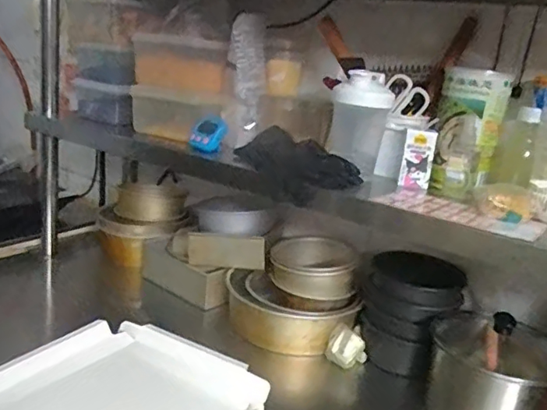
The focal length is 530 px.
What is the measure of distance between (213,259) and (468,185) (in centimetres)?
49.9

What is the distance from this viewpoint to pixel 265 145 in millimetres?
894

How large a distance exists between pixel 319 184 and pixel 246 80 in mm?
256

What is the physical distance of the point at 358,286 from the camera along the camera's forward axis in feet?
3.194

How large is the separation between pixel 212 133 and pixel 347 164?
0.240 m

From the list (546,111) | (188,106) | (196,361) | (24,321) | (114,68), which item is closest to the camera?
(546,111)

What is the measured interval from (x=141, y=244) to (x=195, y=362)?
1.386ft

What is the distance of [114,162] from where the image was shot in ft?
4.193

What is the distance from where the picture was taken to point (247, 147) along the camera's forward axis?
0.908 meters

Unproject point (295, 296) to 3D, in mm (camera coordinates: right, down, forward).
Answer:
(40, 166, 966)

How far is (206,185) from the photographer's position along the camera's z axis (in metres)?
1.254

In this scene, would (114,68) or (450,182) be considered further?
(114,68)

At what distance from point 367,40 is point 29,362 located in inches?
31.67

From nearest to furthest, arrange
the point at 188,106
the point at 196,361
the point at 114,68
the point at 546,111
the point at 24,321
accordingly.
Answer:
1. the point at 546,111
2. the point at 196,361
3. the point at 188,106
4. the point at 114,68
5. the point at 24,321

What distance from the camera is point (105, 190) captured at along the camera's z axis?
4.519 ft

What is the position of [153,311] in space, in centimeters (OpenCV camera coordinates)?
(-25.9, 23.0, 115.2)

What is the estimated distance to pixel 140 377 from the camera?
30.87 inches

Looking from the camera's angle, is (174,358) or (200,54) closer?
(174,358)

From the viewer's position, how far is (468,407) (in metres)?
0.764

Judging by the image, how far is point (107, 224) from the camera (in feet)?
3.872

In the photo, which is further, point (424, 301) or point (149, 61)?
point (149, 61)

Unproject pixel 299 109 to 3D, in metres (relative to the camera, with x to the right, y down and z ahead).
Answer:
(0.044, -0.162, 0.904)

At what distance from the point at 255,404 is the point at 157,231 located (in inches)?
22.16
